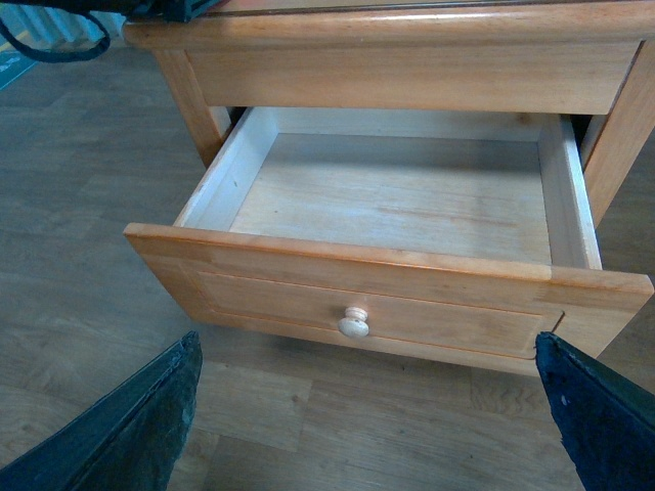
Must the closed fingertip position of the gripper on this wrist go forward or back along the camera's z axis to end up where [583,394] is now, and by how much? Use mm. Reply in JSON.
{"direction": "back", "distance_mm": 20}

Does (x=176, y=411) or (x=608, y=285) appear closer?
(x=176, y=411)

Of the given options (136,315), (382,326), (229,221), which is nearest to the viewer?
(382,326)

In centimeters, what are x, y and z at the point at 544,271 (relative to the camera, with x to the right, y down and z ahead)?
(13.5, 1.3, 25.2)

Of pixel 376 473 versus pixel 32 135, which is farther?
pixel 32 135

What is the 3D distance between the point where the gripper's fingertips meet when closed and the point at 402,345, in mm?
271

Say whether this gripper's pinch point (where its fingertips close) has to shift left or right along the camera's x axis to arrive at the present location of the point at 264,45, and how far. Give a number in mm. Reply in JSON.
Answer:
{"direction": "left", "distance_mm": 62}

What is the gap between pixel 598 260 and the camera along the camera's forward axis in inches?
11.56

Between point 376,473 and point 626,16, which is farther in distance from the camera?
point 376,473

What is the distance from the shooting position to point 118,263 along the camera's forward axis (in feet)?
2.85

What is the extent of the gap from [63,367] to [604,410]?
85.7cm

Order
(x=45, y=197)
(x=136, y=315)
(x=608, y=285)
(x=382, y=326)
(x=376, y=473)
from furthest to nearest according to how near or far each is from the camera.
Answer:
(x=45, y=197) → (x=136, y=315) → (x=376, y=473) → (x=382, y=326) → (x=608, y=285)

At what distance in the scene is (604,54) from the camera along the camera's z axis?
297 millimetres

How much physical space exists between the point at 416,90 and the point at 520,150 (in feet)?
0.63

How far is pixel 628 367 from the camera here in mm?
595

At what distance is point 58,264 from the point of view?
0.89 m

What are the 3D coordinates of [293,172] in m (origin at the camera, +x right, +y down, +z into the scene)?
(-0.043, -0.097, 0.506)

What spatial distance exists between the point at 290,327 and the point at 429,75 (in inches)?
10.07

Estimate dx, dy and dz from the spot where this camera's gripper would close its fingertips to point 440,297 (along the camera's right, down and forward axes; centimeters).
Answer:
(7.1, 1.0, 18.7)

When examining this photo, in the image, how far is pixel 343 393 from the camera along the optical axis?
24.84 inches

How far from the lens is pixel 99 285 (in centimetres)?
83.5

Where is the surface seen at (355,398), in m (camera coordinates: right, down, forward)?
(0.042, 0.227, 0.624)

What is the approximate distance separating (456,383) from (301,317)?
0.37 meters

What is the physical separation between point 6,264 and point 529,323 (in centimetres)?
107.3

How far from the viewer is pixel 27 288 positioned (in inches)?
33.82

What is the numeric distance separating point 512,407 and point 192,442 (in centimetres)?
47.8

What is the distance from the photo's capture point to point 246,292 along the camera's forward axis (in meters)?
0.35
